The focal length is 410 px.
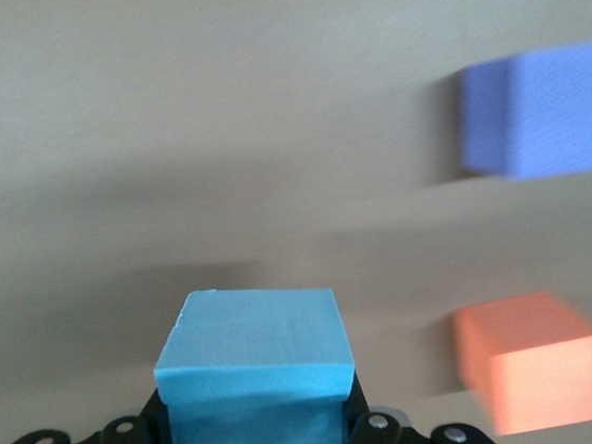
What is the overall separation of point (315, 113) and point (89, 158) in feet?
0.479

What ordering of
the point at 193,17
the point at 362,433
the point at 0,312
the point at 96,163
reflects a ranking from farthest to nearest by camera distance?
the point at 0,312 > the point at 96,163 > the point at 193,17 > the point at 362,433

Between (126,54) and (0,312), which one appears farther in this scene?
(0,312)

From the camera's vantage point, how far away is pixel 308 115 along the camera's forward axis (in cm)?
25.7

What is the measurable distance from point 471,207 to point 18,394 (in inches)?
14.12

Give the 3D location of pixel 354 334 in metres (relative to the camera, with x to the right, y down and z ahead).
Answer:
(0.042, 0.082, 0.297)

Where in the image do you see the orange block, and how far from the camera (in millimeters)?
(537,366), 241 millimeters

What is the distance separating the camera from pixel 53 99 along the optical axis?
25.1cm

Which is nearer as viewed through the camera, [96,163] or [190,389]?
[190,389]

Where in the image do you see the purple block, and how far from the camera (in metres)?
[541, 111], 0.198 metres

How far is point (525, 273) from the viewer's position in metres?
0.290

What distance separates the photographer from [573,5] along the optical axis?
0.245m

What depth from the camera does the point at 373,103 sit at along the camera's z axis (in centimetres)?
25.6

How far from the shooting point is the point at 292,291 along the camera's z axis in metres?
0.172

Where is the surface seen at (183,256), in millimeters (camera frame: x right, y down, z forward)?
(-77, 23, 280)

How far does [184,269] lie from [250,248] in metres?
0.049

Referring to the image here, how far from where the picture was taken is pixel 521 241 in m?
0.284

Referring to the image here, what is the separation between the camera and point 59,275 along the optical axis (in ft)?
0.921

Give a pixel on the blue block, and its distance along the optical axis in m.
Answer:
[255,366], 0.122 m

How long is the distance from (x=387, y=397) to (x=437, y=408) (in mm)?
40
